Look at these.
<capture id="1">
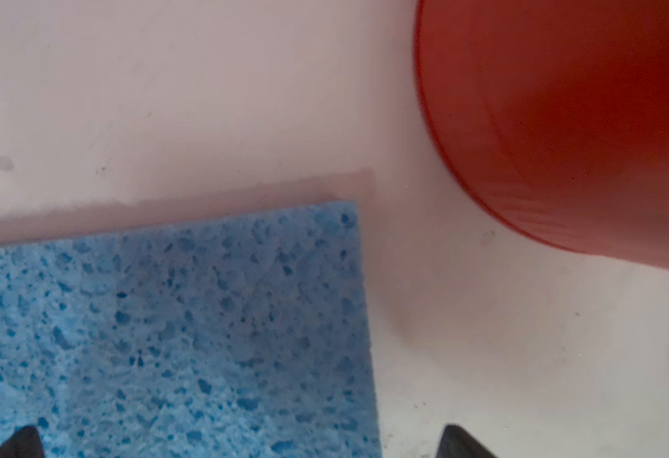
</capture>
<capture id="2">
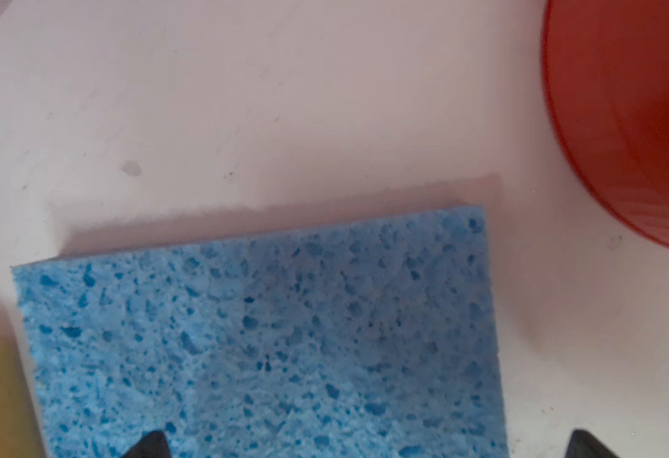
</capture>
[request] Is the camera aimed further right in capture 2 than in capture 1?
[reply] no
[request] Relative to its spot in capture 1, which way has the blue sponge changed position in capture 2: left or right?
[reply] right
